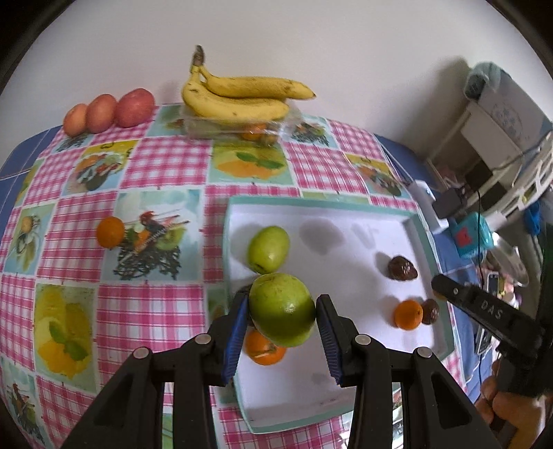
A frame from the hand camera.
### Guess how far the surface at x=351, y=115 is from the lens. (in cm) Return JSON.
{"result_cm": 42.5}

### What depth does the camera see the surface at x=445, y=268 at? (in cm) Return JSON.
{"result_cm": 30.3}

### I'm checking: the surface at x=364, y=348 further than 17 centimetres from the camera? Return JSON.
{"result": false}

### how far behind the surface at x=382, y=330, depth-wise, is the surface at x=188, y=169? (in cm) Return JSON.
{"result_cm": 3.3}

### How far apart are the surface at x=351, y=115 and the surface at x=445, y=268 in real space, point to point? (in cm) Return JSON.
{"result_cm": 39.9}

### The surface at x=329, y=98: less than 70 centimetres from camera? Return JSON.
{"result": true}

